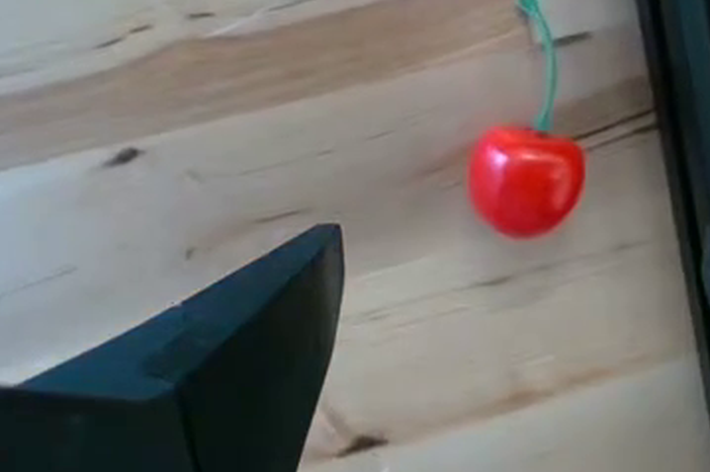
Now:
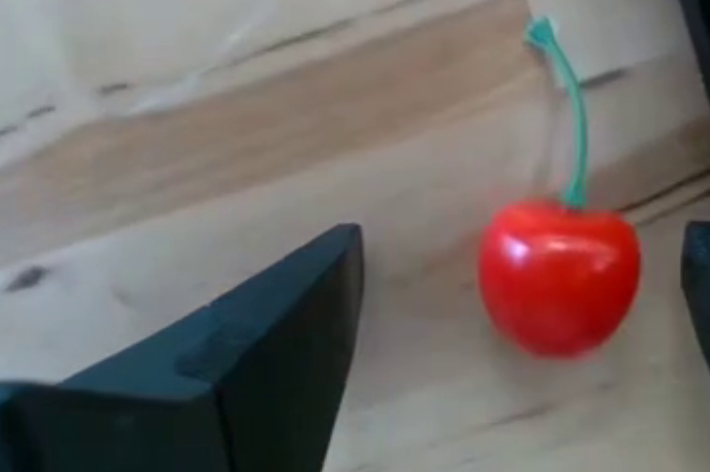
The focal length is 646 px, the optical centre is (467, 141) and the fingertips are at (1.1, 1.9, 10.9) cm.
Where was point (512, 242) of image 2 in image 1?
[495, 153]
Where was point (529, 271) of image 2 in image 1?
[505, 175]
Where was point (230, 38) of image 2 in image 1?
out of view
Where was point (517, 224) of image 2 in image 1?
[499, 141]
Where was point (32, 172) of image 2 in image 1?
[130, 76]
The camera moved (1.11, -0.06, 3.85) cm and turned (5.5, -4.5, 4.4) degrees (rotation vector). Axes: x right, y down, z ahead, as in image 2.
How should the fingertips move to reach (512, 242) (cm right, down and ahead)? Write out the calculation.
Match in image 1: (495, 153)
Lens distortion: small
Corrected for the turn = (495, 153) rotated by (-5.5, 4.5, -4.4) degrees = (550, 211)
Shift in x = 550 − 512 = 38 px
Pixels from centre = 550 − 467 = 83 px
Depth = (focal length × move right − pixels from centre × move ahead) ÷ shift = (646 × 1.11 − 83 × 3.85) ÷ 38 = (717.06 − 319.55) ÷ 38 = 397.51 ÷ 38 = 10.5 cm
Right of the camera = (x − centre x) × depth ÷ focal length = (512 − 467) × 10.5 ÷ 646 = 0.7 cm
Down from the camera = (y − centre y) × depth ÷ focal length = (242 − 141) × 10.5 ÷ 646 = 1.6 cm
From the fingertips = (right, down, depth) − fingertips = (0.7, 1.6, 10.5) − (1.1, 1.9, 10.9) = (-0.4, -0.3, -0.4) cm
Is that point where the fingertips would close? yes
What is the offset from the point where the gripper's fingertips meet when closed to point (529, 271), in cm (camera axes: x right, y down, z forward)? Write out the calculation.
Match in image 1: (505, 175)
Lens distortion: small
Corrected for the turn = (505, 175) rotated by (-5.5, 4.5, -4.4) degrees = (562, 233)
Shift in y = 233 − 271 = -38 px
Pixels from centre = 233 − 141 = 92 px
Depth = (focal length × move down − pixels from centre × move ahead) ÷ shift = (646 × (-0.06) − 92 × 3.85) ÷ (-38) = (-38.76 − 354.2) ÷ (-38) = -392.96 ÷ (-38) = 10.3 cm
Right of the camera = (x − centre x) × depth ÷ focal length = (529 − 467) × 10.3 ÷ 646 = 1.0 cm
Down from the camera = (y − centre y) × depth ÷ focal length = (271 − 141) × 10.3 ÷ 646 = 2.1 cm
From the fingertips = (right, down, depth) − fingertips = (1.0, 2.1, 10.3) − (1.1, 1.9, 10.9) = (-0.1, 0.2, -0.6) cm
Is that point where the fingertips would close? yes
